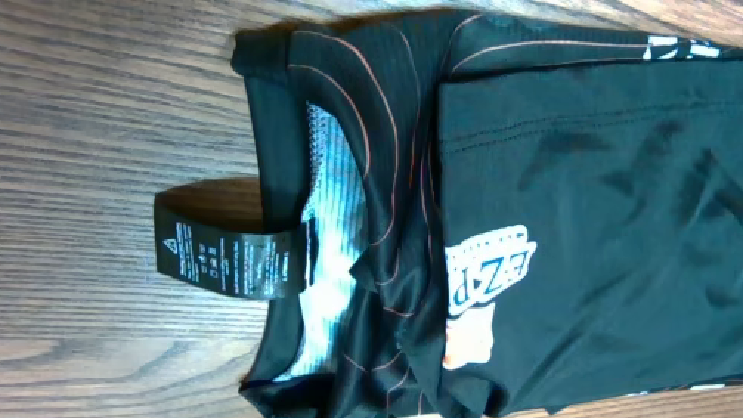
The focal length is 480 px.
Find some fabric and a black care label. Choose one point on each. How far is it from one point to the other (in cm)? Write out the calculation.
Fabric: pixel (590, 161), depth ≈ 17.4 cm
Black care label: pixel (251, 266), depth ≈ 15.8 cm
Difference in the image plane ≈ 12.3 cm
Depth difference = 17.4 - 15.8 = 1.6 cm
Straight-line distance = √(difference in the image plane² + depth difference²) = √(12.3² + 1.6²) = 12.4 cm
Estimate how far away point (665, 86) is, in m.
0.166
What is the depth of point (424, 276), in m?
0.174
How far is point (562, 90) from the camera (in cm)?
15.5
